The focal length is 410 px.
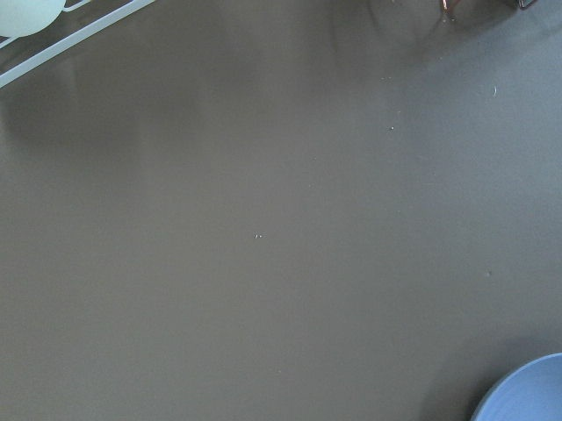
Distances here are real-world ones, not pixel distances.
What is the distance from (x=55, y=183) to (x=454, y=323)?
0.409 metres

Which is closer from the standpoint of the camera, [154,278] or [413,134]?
[154,278]

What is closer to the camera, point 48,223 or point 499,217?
point 48,223

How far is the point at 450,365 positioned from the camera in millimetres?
408

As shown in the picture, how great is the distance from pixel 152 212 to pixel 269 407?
21.5 cm

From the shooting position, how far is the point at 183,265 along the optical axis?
0.386m

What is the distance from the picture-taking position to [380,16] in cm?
42.5

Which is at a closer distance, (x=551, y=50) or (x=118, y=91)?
(x=118, y=91)

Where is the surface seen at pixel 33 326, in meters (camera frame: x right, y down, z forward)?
(-0.224, 0.103, 0.369)

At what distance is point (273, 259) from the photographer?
396mm

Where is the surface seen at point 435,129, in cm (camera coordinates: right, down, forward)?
(15.9, -8.7, 42.3)

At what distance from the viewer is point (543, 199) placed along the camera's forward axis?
431 mm

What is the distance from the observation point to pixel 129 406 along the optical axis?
37.3 cm

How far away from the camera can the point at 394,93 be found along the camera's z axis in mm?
421

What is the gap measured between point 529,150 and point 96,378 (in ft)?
1.604

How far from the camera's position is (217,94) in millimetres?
401

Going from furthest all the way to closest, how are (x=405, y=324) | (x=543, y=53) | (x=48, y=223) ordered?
1. (x=543, y=53)
2. (x=405, y=324)
3. (x=48, y=223)

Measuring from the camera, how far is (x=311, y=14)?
0.416 meters

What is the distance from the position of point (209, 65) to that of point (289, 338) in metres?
0.277

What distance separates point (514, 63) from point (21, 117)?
1.645 feet

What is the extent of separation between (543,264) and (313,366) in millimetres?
264

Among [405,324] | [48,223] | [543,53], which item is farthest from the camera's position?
[543,53]

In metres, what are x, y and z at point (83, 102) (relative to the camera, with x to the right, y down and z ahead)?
(-0.187, -0.105, 0.386)
